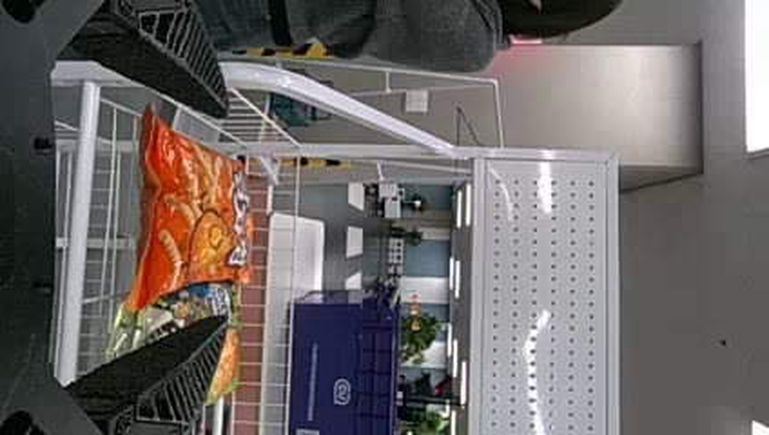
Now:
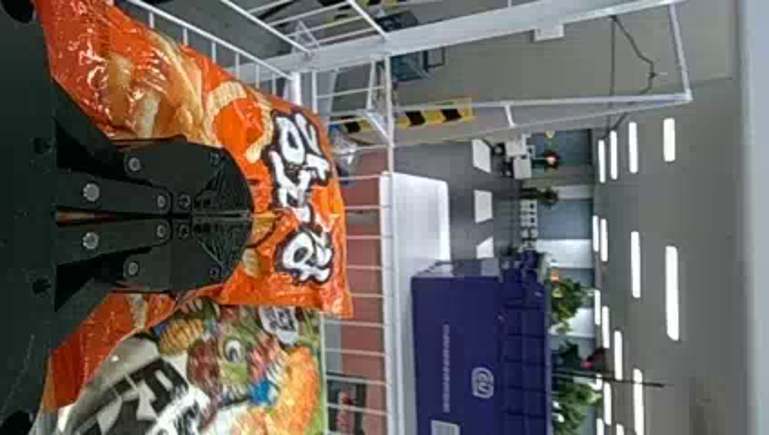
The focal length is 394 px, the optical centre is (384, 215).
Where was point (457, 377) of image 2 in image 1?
[322, 387]
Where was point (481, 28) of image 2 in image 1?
[354, 153]
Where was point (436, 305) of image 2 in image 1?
[308, 327]
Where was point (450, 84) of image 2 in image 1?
[333, 137]
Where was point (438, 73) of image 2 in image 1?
[323, 125]
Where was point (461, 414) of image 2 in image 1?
[321, 419]
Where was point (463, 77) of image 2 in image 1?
[345, 130]
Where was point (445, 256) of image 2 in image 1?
[317, 286]
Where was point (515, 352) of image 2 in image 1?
[369, 365]
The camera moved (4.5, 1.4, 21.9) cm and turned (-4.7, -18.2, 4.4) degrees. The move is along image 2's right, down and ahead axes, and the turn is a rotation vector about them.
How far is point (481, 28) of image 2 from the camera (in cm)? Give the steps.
Match in image 1: (354, 153)
Lens distortion: small
Without the rotation = (354, 153) rotated by (4.7, 18.2, -4.4) degrees = (475, 115)
Disparity in y = 115 - 28 = 87 px
Pixels from centre = 115 - 215 = -100 px
Depth = (focal length * move down - pixels from centre * move ahead) / disparity = (394 * 1.4 - (-100) * 21.9) / 87 = (551.6 - (-2190)) / 87 = 2741.6 / 87 = 31.5 cm
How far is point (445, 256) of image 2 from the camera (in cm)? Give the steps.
Match in image 1: (317, 286)
Lens distortion: small
Without the rotation = (317, 286) rotated by (4.7, 18.2, -4.4) degrees = (448, 253)
Disparity in x = 448 - 445 = 3 px, too small to triangulate
Depth by eye ~ 125.7 cm
